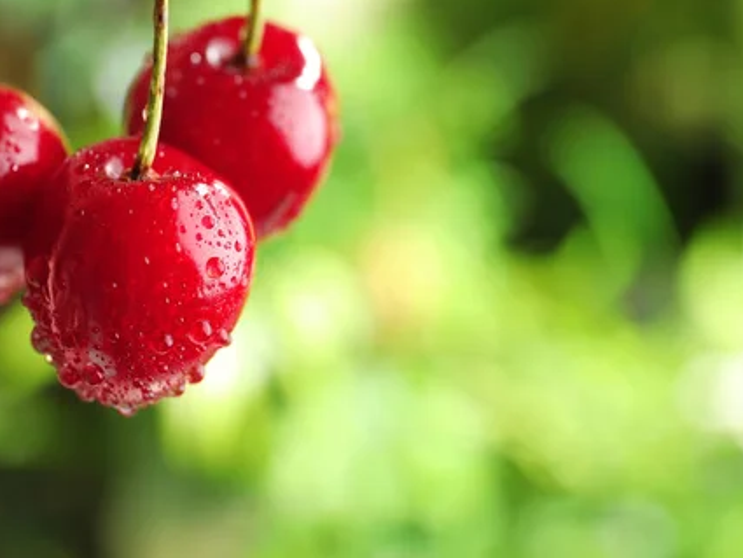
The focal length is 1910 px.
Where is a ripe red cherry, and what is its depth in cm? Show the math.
Pixel: (135, 275)
Opposite edges: (111, 404), (163, 146)
Size in pixels = sqrt((163 - 111)**2 + (404 - 146)**2) = 263 px
Actual size ~ 2.4 cm
Distance from the camera = focal length * actual size / size in pixels = 1910 * 2.4 / 263 = 17.4 cm
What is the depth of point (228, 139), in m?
0.20
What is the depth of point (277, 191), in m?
0.20
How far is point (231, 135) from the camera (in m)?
0.20
